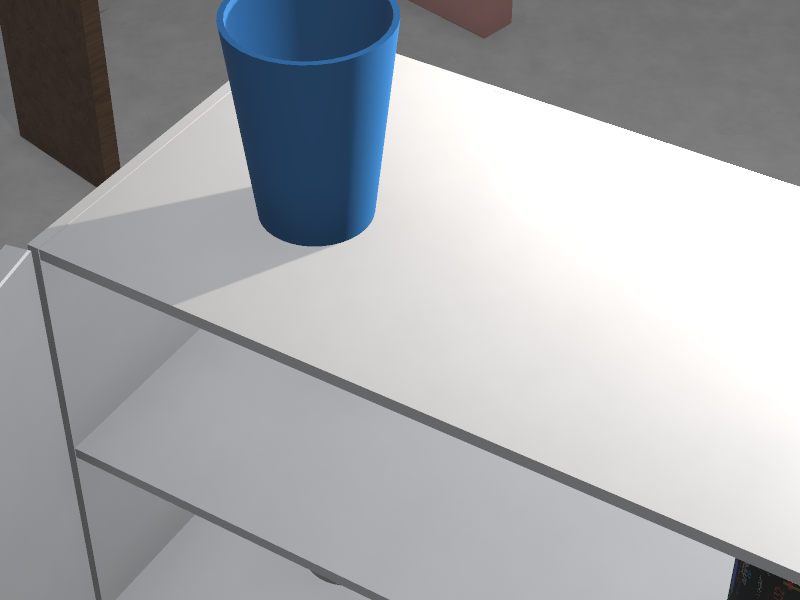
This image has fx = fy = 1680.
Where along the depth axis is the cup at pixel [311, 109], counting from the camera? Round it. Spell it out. Seventy-two centimetres
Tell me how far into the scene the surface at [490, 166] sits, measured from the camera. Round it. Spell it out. Eighty-three centimetres
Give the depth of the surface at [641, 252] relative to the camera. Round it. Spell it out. Seventy-eight centimetres
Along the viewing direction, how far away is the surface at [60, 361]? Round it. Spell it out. Eighty-three centimetres
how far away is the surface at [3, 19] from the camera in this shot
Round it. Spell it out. Two hundred sixty-nine centimetres
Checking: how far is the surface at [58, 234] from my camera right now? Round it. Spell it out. Seventy-nine centimetres
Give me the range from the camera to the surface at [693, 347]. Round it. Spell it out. Seventy-three centimetres
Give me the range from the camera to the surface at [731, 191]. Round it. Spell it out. Eighty-two centimetres
